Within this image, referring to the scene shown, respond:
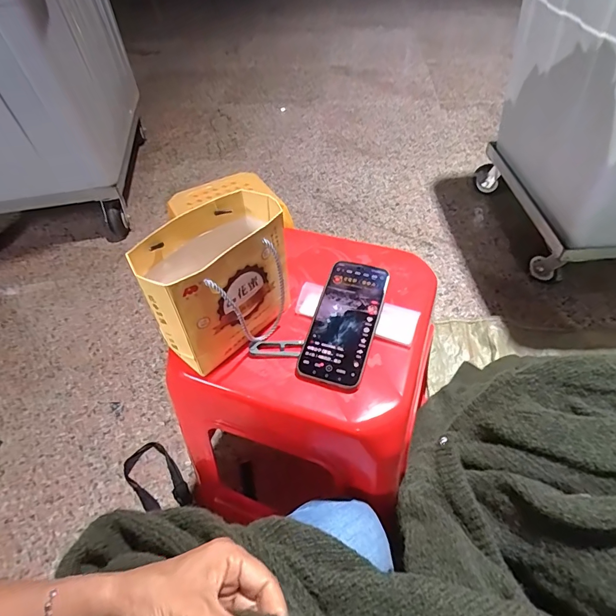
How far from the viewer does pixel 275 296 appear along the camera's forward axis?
0.482 m

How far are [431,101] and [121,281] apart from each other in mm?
1579

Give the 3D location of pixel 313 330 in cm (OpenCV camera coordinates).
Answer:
(0.6, 2.7, 47.8)

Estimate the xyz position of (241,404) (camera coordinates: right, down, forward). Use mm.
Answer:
(-79, 114, 472)

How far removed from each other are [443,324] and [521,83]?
702mm

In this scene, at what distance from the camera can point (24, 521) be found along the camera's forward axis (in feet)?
2.634

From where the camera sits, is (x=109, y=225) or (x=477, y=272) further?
(x=109, y=225)

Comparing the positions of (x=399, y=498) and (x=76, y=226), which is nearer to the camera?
(x=399, y=498)

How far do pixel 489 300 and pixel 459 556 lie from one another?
83.5cm

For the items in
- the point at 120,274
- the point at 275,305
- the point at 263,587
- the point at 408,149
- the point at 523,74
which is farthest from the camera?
the point at 408,149

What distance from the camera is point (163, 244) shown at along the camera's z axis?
41.4 cm

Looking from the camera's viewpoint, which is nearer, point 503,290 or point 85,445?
point 85,445

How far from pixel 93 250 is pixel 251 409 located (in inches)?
43.58

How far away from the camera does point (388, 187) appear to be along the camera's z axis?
4.887 ft

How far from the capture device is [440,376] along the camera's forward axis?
991mm

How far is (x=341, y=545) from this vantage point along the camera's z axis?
0.412 m

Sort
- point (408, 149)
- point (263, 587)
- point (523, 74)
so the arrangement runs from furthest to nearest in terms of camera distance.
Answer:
1. point (408, 149)
2. point (523, 74)
3. point (263, 587)

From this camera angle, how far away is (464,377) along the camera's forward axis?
97.3 cm

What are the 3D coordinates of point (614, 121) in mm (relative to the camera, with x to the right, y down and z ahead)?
(599, -366, 781)

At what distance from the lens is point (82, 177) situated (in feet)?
4.037

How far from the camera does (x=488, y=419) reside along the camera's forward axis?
1.863 feet

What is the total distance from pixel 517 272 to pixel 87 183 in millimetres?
1354

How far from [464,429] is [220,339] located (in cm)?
39.6
